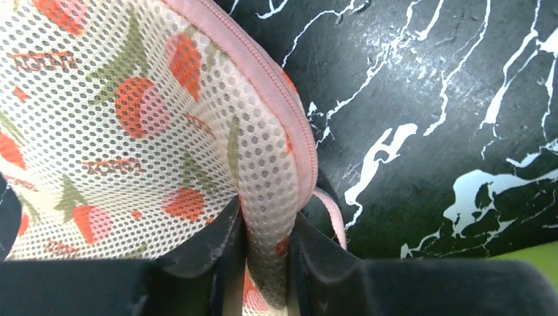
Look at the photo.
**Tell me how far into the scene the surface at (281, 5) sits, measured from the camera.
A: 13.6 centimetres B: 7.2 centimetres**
A: 13.6 centimetres

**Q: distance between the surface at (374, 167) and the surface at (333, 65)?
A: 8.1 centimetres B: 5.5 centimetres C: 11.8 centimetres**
B: 5.5 centimetres

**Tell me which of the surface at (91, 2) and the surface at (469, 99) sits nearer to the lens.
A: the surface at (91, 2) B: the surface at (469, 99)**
A: the surface at (91, 2)

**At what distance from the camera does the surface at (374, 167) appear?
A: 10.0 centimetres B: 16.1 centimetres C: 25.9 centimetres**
B: 16.1 centimetres

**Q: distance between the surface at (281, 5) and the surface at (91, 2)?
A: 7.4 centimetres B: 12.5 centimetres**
A: 7.4 centimetres

